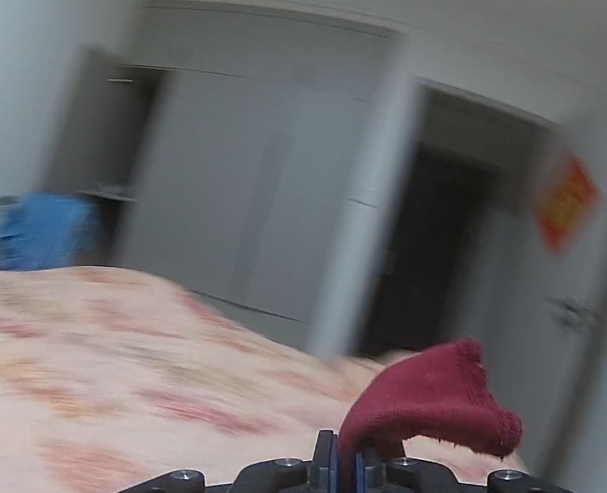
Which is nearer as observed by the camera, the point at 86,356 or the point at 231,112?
the point at 86,356

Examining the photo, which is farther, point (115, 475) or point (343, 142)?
point (343, 142)

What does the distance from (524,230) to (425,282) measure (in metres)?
1.60

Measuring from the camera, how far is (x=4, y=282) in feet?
3.79

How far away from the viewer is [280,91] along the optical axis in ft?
8.87

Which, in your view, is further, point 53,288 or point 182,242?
point 182,242

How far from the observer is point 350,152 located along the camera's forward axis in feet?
8.63

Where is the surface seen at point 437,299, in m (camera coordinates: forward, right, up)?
(3.968, 1.155, -0.445)

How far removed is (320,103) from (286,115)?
202 mm

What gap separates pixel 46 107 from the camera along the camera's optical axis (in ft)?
8.00

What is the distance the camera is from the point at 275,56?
8.938ft

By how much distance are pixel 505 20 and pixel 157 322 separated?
2516 mm

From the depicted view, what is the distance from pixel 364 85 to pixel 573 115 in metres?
1.17

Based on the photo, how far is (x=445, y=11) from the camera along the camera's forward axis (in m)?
2.57

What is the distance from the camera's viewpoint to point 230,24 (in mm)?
2791

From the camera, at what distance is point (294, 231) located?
8.678ft

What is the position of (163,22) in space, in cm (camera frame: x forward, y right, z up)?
(287.9, -95.9, 154.5)

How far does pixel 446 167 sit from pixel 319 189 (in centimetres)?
181.8

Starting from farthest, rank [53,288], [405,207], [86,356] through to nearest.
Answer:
[405,207]
[53,288]
[86,356]

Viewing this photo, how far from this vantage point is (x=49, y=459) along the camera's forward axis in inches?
17.78

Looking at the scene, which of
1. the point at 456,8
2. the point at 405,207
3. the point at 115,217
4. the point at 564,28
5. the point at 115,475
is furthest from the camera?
the point at 405,207

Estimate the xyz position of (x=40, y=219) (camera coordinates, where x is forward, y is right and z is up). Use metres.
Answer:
(2.325, -1.436, 0.201)

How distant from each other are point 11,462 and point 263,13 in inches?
114.57
